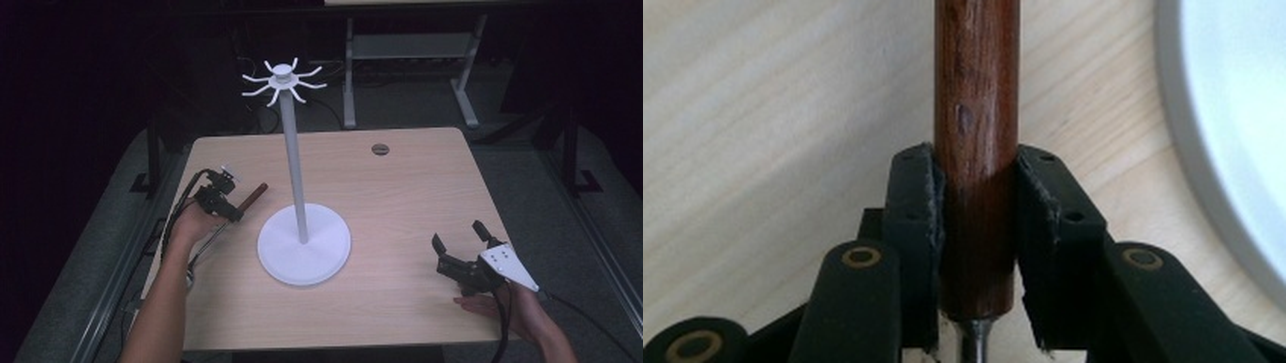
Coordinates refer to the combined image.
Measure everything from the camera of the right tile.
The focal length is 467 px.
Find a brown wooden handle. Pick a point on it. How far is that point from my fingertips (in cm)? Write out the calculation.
Where the fingertips would meet: at (972, 186), depth: about 11.4 cm
Brown wooden handle: at (976, 102), depth: about 8.9 cm
Ahead = object depth - fingertip depth = 8.9 - 11.4 = -2.5 cm
Right of the fingertips: about -0.1 cm
Down from the fingertips: about -1.8 cm
Straight-line distance = sqrt(ahead^2 + right^2 + down^2) = sqrt((-2.5)^2 + (-0.1)^2 + (-1.8)^2) = 3.1 cm
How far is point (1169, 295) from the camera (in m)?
0.06
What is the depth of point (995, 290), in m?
0.09
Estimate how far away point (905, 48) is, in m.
0.14
